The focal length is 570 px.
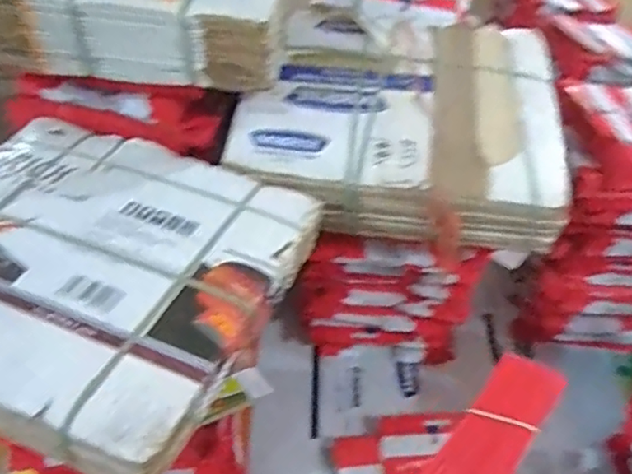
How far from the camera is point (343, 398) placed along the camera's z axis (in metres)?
1.207

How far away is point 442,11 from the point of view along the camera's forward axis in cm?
141.5

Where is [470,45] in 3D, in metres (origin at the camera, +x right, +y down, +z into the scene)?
(0.278, -0.337, 1.053)

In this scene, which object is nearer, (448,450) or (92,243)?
(448,450)

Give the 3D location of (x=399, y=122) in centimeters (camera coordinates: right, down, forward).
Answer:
(13.0, -17.5, 90.7)

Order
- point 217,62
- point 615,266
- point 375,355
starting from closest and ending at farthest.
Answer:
point 217,62 → point 615,266 → point 375,355

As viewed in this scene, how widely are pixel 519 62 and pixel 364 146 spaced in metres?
0.362

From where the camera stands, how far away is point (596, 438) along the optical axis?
1.265 m

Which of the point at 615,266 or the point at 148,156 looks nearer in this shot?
the point at 148,156

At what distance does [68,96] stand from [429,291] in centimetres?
71.7

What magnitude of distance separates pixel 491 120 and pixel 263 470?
0.772 metres

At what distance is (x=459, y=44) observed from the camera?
1.062 metres

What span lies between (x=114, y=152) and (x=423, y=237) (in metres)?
0.491

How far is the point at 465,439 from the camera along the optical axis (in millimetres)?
421

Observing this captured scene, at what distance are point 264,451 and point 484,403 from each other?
76.8 cm

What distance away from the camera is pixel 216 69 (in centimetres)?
86.1

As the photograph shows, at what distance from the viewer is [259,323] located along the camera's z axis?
2.369 feet

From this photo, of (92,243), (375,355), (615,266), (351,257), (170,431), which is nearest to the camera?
(170,431)

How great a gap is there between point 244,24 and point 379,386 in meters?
0.781

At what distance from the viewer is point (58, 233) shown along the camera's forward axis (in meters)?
0.731

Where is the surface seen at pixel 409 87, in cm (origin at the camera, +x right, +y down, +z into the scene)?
(15.3, -24.0, 95.7)

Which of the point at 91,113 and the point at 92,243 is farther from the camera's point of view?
the point at 91,113

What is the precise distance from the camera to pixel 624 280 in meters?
1.165
